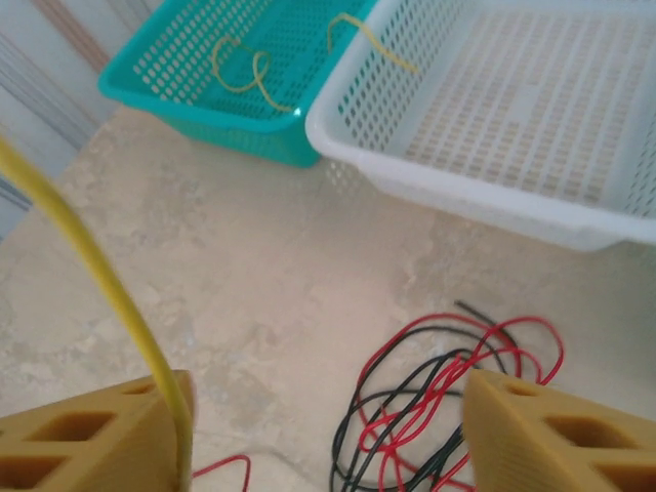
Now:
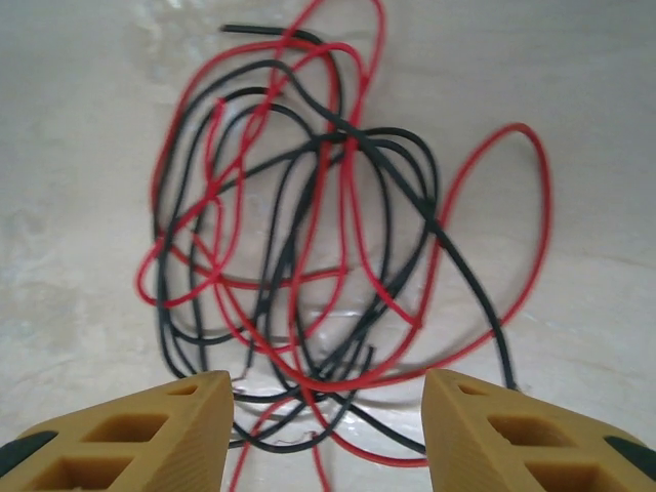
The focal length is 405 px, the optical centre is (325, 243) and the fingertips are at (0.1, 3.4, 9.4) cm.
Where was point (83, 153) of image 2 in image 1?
[329, 316]
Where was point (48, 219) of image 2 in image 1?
[283, 340]
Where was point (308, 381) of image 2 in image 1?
out of view
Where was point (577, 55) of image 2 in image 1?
out of view
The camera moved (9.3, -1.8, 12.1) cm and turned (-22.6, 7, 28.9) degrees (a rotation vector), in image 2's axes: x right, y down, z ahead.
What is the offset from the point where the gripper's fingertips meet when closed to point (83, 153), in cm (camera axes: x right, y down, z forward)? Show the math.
Match in image 1: (329, 316)
Lens distortion: small
Corrected for the turn = (329, 316) rotated by (22.6, -7, -28.9) degrees = (276, 162)
Parallax in x = 276 - 83 = 193 px
Pixels from centre = 276 - 325 = -49 px
Depth = (focal length * move right - pixels from centre * move ahead) / parallax = (405 * 9.3 - (-49) * 12.1) / 193 = (3766.5 - (-592.9)) / 193 = 4359.4 / 193 = 22.6 cm
Right of the camera: about -13.7 cm
Down from the camera: about -5.1 cm
Offset = (right, down, depth) - fingertips = (-13.7, -5.1, 22.6) - (0.1, 3.4, 9.4) = (-13.8, -8.5, 13.2) cm
Between the fingers? no
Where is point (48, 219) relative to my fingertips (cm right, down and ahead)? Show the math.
Match in image 1: (283, 340)
Lens distortion: small
Corrected for the turn = (283, 340) rotated by (22.6, -7, -28.9) degrees = (248, 205)
Parallax in x = 248 - 48 = 200 px
Pixels from centre = 248 - 325 = -77 px
Depth = (focal length * move right - pixels from centre * move ahead) / parallax = (405 * 9.3 - (-77) * 12.1) / 200 = (3766.5 - (-931.7)) / 200 = 4698.2 / 200 = 23.5 cm
Right of the camera: about -16.3 cm
Down from the camera: about -1.4 cm
Offset = (right, down, depth) - fingertips = (-16.3, -1.4, 23.5) - (0.1, 3.4, 9.4) = (-16.4, -4.8, 14.1) cm
Between the fingers? no
